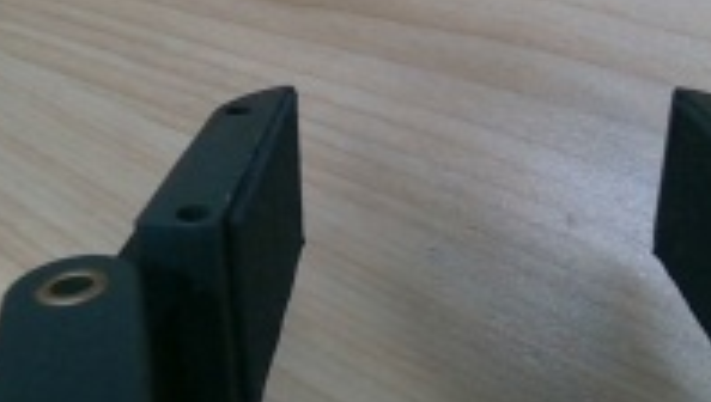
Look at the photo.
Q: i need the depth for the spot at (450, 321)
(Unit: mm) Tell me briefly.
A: The estimated depth of the spot at (450, 321) from the camera is 125 millimetres.
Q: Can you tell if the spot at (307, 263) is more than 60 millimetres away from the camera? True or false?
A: True.
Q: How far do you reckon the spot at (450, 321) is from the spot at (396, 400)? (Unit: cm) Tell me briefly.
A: Going straight from the spot at (450, 321) to the spot at (396, 400) covers 1.5 centimetres.
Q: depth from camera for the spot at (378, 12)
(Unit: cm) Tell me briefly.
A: The distance between the lens and the spot at (378, 12) is 14.9 centimetres.
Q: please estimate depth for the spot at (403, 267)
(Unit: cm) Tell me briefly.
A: From where the picture was taken, the spot at (403, 267) is about 13.0 centimetres away.
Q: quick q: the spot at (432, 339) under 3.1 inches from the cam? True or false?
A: False.
